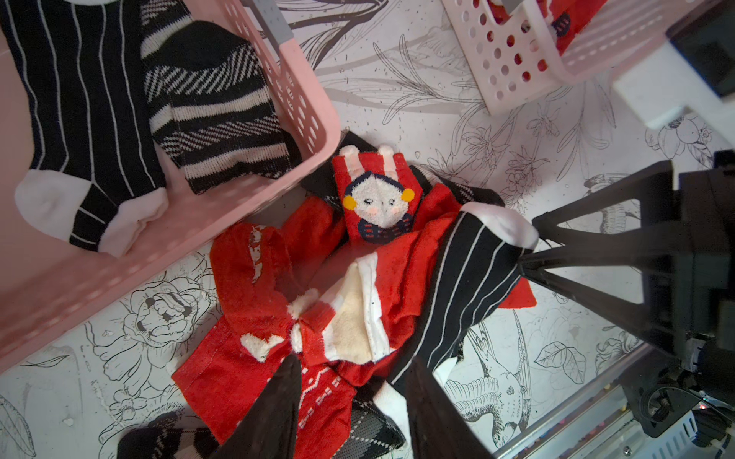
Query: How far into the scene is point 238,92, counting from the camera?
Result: around 8.1 inches
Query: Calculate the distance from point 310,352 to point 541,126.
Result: around 12.2 inches
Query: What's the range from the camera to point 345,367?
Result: around 7.5 inches
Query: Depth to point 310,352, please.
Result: around 6.7 inches
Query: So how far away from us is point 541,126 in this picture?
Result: around 10.9 inches
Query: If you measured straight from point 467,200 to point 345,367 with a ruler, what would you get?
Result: around 6.7 inches
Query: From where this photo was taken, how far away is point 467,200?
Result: around 9.4 inches
